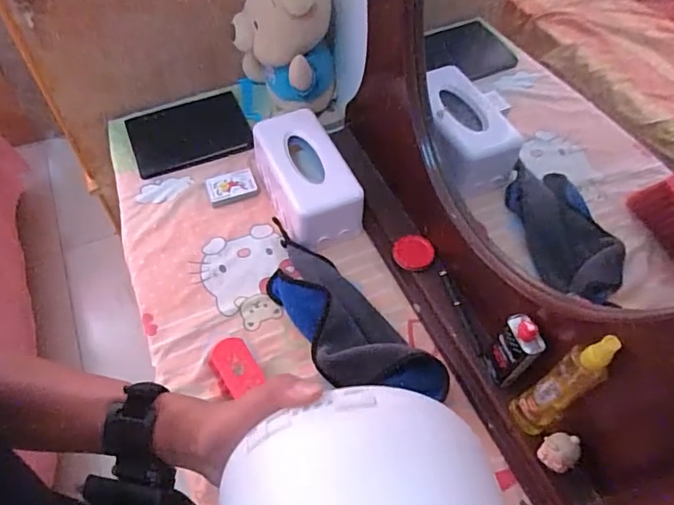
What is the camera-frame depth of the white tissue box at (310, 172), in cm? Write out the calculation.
Edge pixels: (282, 114), (335, 241)
Physical size across the view ≈ 25.0 cm
Apparent size = √((335 - 282)² + (241 - 114)²) = 138 px
Focal length ≈ 500 px
Distance = focal length × physical size / apparent size = 500 × 25.0 / 138 = 90.6 cm
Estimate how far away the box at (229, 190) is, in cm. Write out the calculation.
Edge pixels: (207, 194), (256, 180)
Physical size across the view ≈ 9.8 cm
Apparent size = √((256 - 207)² + (194 - 180)²) = 51 px
Distance = focal length × physical size / apparent size = 500 × 9.8 / 51 = 96.1 cm
